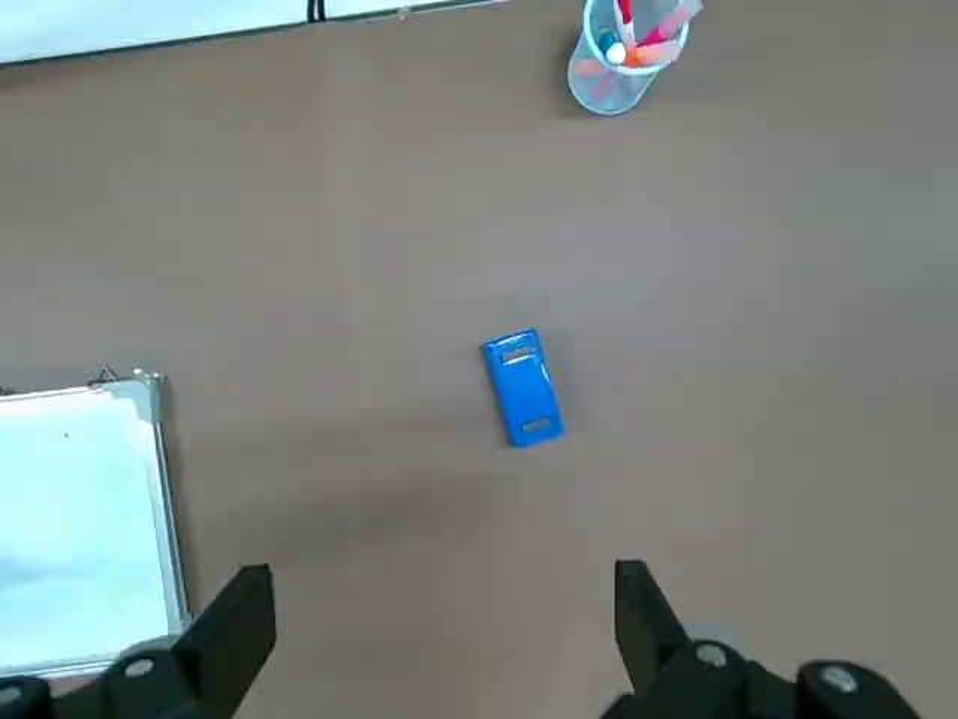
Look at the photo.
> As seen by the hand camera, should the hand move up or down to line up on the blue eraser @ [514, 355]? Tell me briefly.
Go up.
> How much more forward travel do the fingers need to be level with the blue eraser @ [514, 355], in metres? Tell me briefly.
About 0.411 metres, forward only.
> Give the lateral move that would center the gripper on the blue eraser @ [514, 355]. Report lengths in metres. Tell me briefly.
For the blue eraser @ [514, 355]: 0.039 metres right.
